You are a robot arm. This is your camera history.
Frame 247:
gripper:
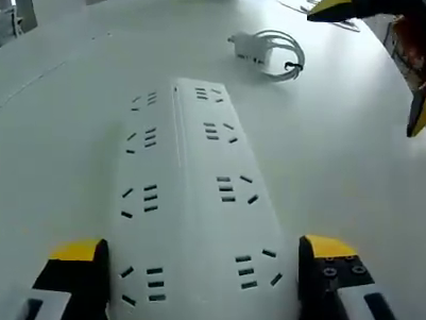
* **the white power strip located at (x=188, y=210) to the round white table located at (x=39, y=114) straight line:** 9.1 inches.
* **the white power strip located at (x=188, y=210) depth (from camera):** 4.4 inches.
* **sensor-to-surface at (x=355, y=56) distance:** 14.1 inches.
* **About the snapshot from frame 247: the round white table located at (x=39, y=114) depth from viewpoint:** 8.1 inches.
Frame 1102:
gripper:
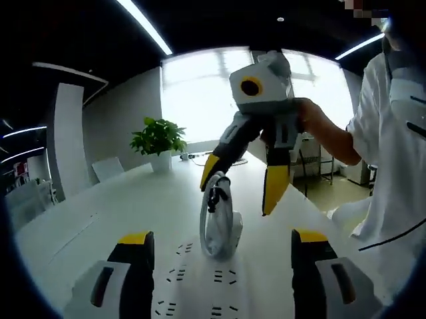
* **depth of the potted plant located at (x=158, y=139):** 30.7 inches.
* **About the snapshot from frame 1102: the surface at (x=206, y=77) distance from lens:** 82.1 inches.
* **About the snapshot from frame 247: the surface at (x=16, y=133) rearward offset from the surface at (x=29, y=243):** 2.8 inches.
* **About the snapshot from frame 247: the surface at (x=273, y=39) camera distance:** 10.5 inches.
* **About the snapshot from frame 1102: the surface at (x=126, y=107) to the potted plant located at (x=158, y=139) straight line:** 88.7 inches.
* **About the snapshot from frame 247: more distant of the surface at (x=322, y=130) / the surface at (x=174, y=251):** The surface at (x=322, y=130).
